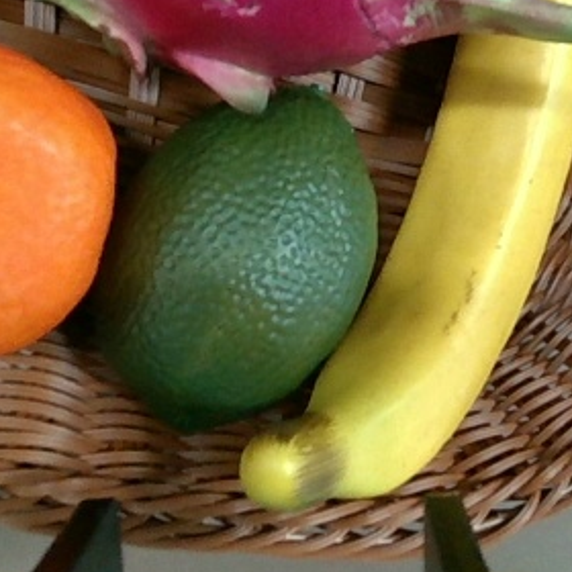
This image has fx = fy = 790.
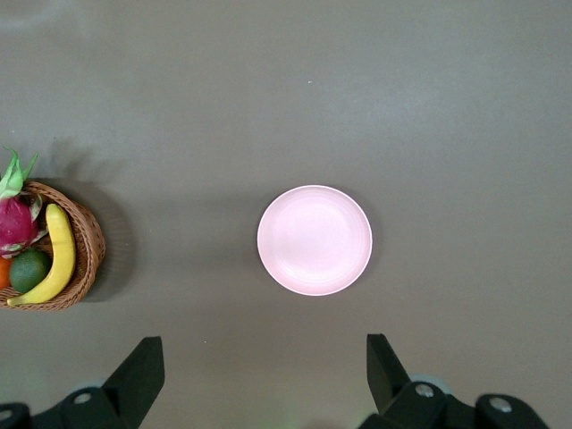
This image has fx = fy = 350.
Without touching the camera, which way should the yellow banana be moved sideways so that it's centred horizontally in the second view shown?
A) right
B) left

A

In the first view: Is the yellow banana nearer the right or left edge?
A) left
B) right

B

